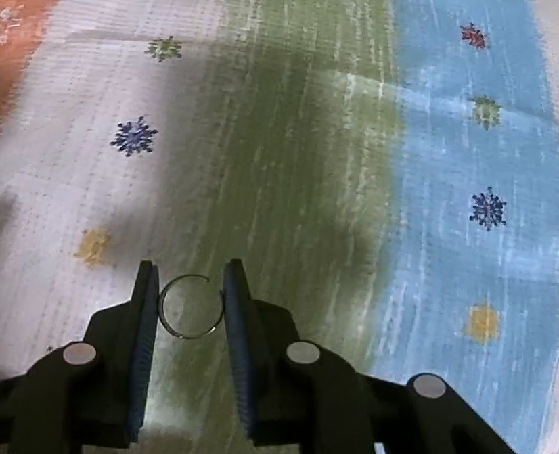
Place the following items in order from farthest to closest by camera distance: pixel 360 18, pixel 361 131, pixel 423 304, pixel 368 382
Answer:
pixel 360 18 → pixel 361 131 → pixel 423 304 → pixel 368 382

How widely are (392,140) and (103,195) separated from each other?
150 mm

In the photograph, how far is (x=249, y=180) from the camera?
19.9 centimetres

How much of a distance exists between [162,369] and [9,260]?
95 millimetres

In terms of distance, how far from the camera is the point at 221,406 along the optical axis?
0.564ft

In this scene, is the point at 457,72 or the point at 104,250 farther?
the point at 457,72

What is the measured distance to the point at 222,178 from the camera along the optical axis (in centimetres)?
19.8

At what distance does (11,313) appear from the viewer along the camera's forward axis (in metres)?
0.169

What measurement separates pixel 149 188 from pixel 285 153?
0.069 m

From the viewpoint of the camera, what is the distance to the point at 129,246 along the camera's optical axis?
0.609 ft

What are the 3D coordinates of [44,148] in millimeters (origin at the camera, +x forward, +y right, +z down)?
(194, -125, -40)

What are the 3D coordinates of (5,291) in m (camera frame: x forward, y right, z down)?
(0.171, -0.132, 0.036)

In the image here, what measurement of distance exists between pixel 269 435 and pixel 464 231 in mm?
163

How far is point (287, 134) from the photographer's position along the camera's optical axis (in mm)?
207

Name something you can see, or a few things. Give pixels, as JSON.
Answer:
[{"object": "thin silver ring", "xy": [189, 306]}]

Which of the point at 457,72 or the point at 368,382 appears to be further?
the point at 457,72

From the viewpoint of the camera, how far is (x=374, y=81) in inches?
8.61

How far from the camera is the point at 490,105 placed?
8.67 inches
